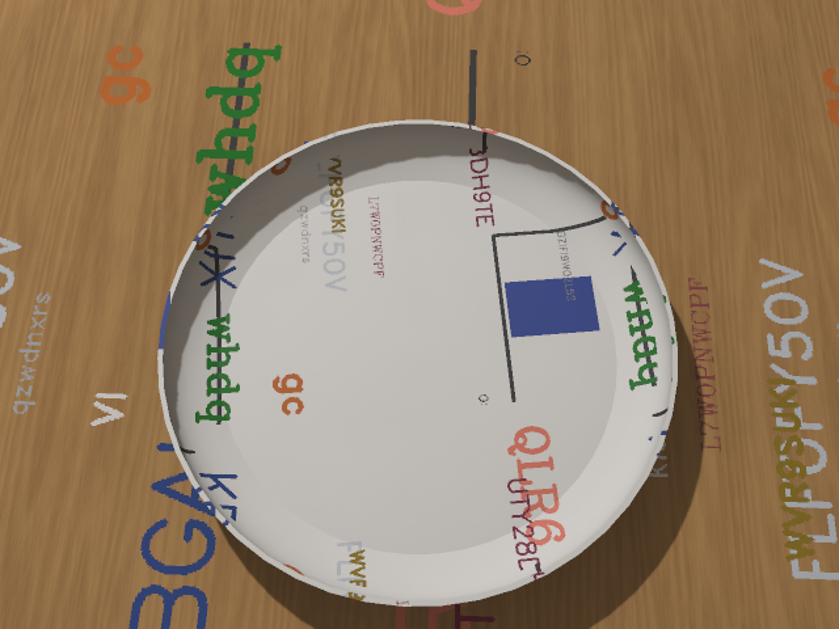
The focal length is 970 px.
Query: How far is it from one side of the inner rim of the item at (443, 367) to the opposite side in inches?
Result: 7in
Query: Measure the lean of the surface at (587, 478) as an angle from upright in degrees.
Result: 71 deg
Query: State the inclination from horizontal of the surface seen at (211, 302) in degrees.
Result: 23 deg
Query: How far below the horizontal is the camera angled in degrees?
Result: 67 deg
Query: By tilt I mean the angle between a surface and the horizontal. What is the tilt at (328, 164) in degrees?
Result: 35 deg
